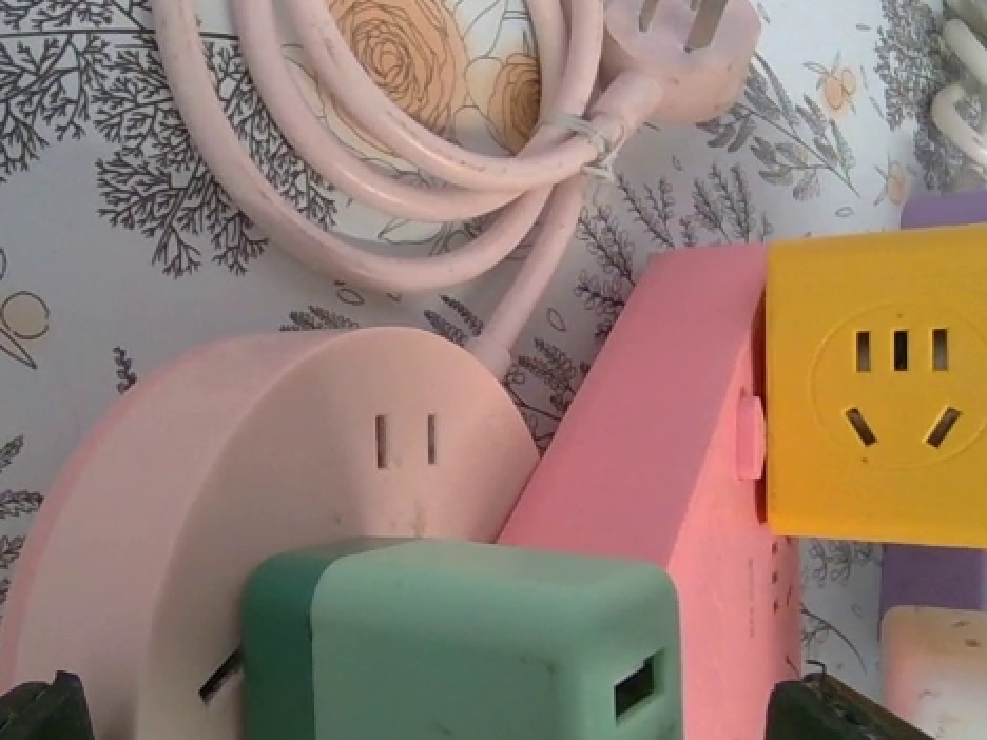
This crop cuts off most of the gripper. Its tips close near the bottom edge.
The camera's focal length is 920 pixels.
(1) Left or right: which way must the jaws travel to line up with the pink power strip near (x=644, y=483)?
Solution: Right.
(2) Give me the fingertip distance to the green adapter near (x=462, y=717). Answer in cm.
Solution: 0.9cm.
